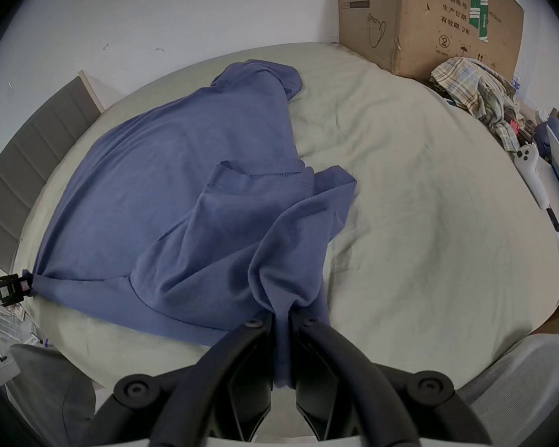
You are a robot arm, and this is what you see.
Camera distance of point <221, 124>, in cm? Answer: 24.7 centimetres
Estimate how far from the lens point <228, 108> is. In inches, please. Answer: 10.5 inches
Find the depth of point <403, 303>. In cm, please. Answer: 11.3 centimetres
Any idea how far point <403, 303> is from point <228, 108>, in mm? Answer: 330 millimetres
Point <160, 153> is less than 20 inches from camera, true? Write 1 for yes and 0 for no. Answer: 1
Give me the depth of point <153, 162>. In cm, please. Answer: 23.1 centimetres
